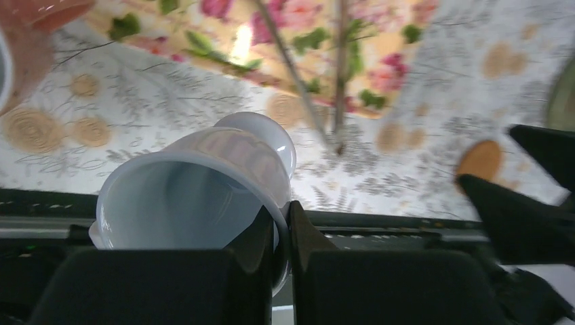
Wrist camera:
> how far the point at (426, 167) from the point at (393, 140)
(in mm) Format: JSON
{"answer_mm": 80}
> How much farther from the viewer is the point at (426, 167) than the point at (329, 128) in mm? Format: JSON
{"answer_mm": 77}
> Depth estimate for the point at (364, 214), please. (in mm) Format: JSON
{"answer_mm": 402}
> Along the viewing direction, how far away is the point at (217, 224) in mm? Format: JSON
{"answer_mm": 164}
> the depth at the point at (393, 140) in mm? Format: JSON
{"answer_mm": 366}
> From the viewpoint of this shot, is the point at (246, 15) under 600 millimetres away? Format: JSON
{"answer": true}
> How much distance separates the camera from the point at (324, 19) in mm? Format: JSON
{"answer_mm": 273}
